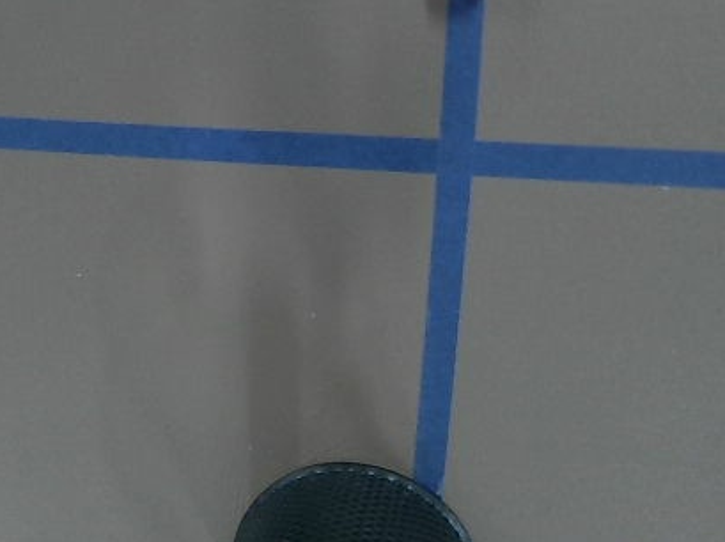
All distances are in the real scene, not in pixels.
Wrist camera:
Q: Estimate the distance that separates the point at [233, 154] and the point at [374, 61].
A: 5.1 cm.
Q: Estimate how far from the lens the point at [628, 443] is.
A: 25.2 cm.
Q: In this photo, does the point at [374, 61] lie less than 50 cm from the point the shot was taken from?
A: Yes.
